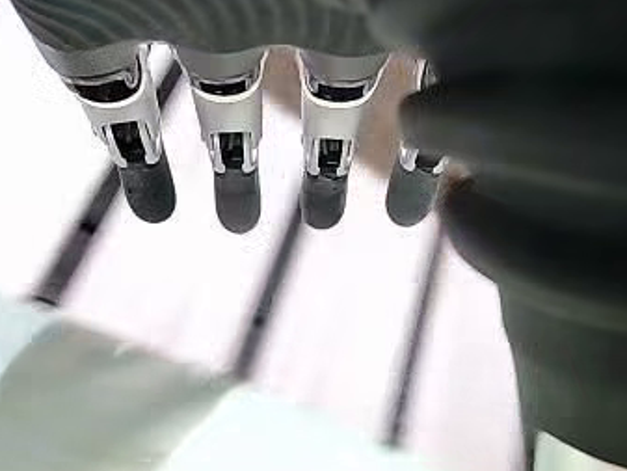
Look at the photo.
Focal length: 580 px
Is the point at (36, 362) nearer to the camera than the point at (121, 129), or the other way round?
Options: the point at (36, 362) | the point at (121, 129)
the point at (121, 129)
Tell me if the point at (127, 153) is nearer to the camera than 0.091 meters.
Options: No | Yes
No
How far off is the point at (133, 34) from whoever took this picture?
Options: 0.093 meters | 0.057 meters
0.093 meters
